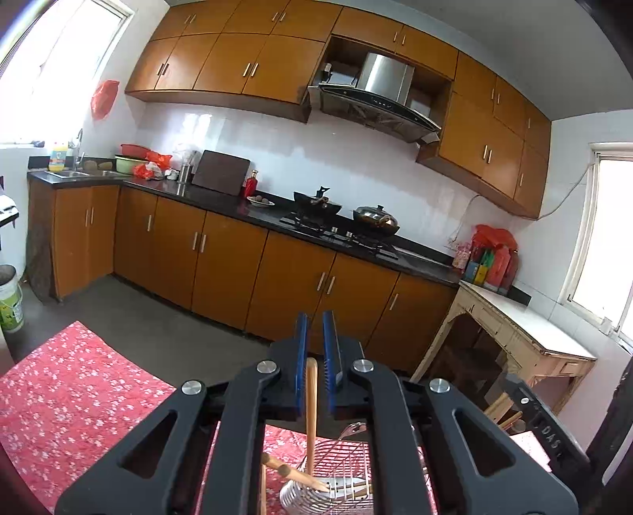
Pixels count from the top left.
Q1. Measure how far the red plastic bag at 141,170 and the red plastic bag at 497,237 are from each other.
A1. 287.5 centimeters

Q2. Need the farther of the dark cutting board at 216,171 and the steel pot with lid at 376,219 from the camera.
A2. the dark cutting board

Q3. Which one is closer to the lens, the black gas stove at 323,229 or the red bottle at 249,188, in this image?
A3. the black gas stove

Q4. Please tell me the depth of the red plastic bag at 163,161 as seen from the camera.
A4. 160.5 centimeters

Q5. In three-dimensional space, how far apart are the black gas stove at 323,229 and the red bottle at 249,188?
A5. 67.5 centimeters

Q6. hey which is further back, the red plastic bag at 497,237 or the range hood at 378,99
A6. the red plastic bag

